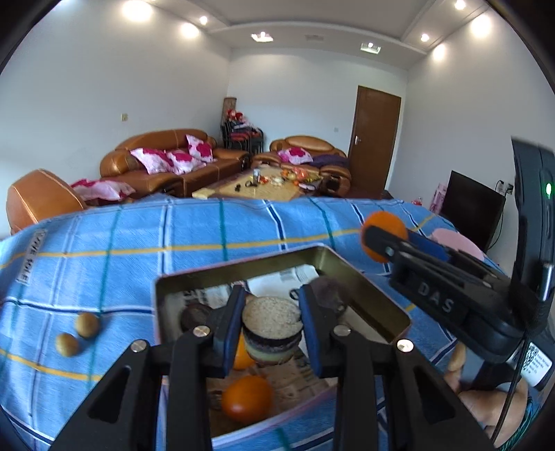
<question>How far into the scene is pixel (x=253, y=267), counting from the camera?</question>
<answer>0.23m.</answer>
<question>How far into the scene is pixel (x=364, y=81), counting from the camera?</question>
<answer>2.95m.</answer>
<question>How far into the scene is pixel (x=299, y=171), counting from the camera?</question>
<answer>2.04m.</answer>
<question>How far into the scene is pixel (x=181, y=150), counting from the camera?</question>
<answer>2.47m.</answer>
